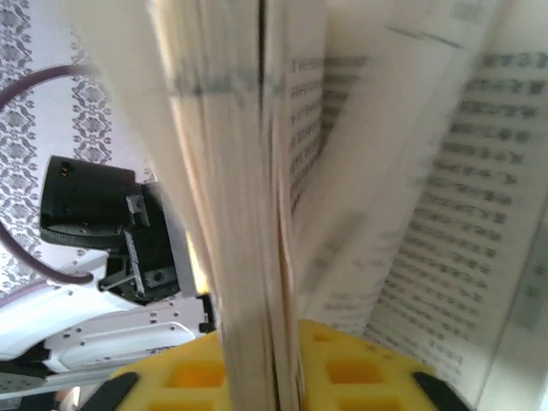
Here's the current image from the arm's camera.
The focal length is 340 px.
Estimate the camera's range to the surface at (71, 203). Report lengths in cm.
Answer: Seen from the camera, the surface at (71, 203) lies at a depth of 23.1 centimetres.
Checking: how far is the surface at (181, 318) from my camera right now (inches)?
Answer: The range from the camera to the surface at (181, 318) is 17.9 inches.
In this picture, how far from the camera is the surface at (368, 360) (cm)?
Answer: The z-distance from the camera to the surface at (368, 360) is 6.9 centimetres.
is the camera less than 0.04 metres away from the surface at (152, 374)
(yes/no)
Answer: No
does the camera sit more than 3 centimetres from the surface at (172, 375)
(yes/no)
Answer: Yes
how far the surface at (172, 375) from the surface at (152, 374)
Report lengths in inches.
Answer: Measured point to point, the surface at (172, 375) and the surface at (152, 374) are 0.2 inches apart.
